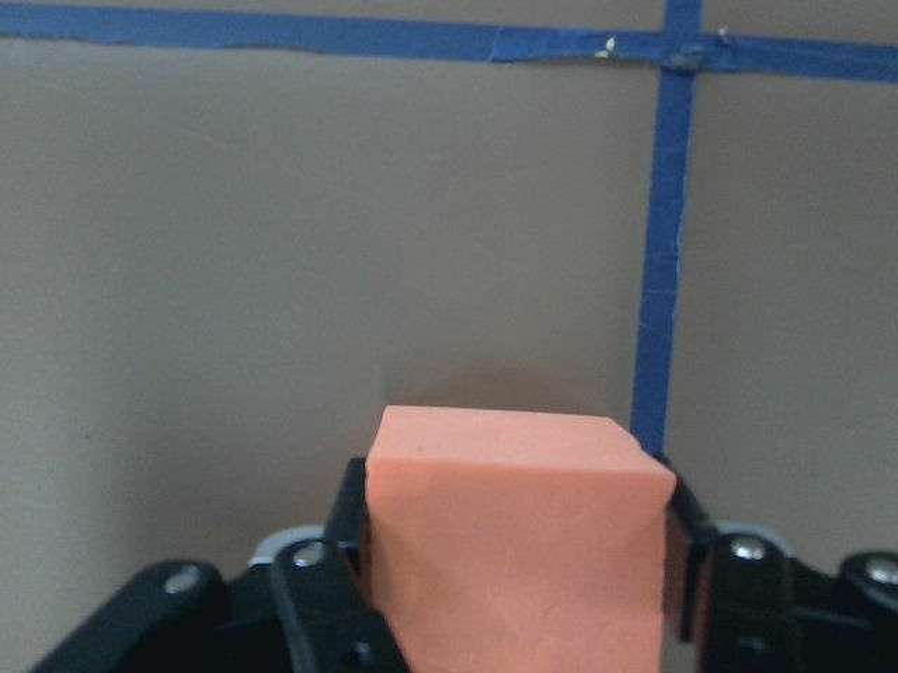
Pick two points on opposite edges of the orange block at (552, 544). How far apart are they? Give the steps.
True size ≈ 5.6 cm
Edge pixels: (371, 538), (663, 548)
Size in the image = √((663 - 371)² + (548 - 538)²) = 292 px
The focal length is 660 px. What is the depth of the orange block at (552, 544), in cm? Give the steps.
Depth = focal length · true size / size in the image = 660 · 5.6 / 292 = 12.7 cm
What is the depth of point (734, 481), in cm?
18.5
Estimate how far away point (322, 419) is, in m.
0.183
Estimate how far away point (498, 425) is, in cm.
16.4
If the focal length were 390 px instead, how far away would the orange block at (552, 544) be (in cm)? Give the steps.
Depth = focal length · true size / size in the image = 390 · 5.6 / 292 = 7.5 cm
